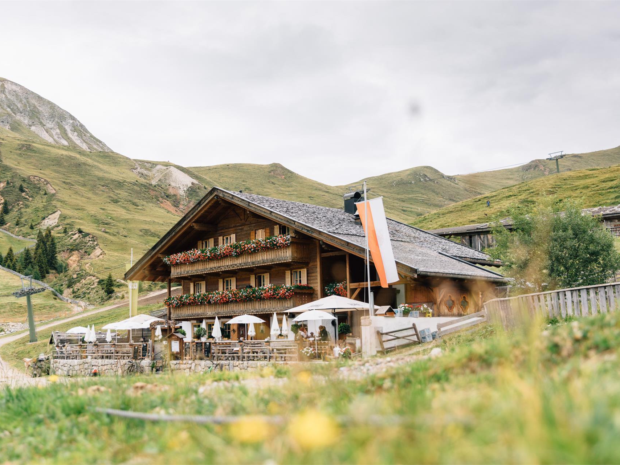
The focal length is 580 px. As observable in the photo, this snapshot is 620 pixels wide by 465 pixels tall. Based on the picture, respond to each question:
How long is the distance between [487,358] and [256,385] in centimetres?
353

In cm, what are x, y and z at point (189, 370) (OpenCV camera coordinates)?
(-486, 554, 2331)

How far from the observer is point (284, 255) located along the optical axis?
1132 inches

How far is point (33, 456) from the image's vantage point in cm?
581

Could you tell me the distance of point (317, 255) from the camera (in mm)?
28577

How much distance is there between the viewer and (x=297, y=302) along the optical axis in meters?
28.6

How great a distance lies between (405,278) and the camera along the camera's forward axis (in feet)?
88.0

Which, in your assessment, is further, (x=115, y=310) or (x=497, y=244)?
(x=115, y=310)

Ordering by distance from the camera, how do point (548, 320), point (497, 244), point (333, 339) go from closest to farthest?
point (548, 320)
point (333, 339)
point (497, 244)

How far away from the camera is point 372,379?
7.17m

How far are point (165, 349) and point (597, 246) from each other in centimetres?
2176

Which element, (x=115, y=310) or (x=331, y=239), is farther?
(x=115, y=310)

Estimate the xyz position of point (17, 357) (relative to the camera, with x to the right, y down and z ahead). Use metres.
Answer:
(-20.94, 8.91, 41.12)

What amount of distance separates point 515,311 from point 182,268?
2335 centimetres

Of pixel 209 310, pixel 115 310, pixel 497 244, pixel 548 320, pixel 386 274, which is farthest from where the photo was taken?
pixel 115 310

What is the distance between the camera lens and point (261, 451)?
12.3ft

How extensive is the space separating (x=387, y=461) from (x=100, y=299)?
79073 mm

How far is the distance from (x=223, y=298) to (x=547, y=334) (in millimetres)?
26564

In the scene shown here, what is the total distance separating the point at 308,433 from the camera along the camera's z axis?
331cm

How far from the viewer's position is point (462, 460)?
10.8ft

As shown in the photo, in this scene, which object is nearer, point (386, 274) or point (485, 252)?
point (386, 274)

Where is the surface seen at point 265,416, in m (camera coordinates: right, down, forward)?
(-0.37, 1.56, 4.91)

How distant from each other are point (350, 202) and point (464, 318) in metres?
13.2
